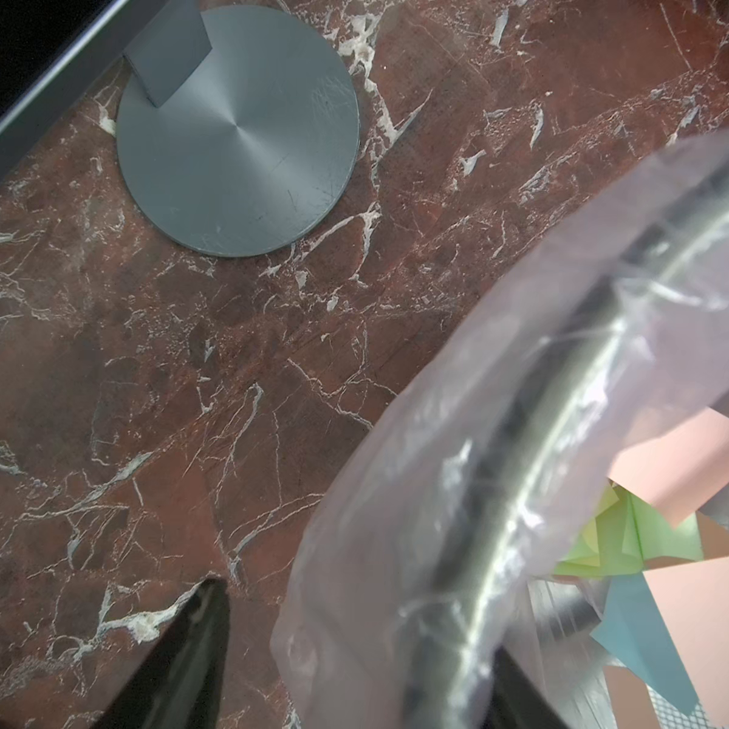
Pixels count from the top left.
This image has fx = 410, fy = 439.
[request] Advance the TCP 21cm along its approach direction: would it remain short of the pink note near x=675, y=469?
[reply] nope
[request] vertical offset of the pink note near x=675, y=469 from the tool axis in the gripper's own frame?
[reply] 4.1cm down
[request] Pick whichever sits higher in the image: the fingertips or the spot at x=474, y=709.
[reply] the fingertips
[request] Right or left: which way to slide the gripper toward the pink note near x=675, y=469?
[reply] right
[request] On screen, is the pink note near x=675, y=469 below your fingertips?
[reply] nope
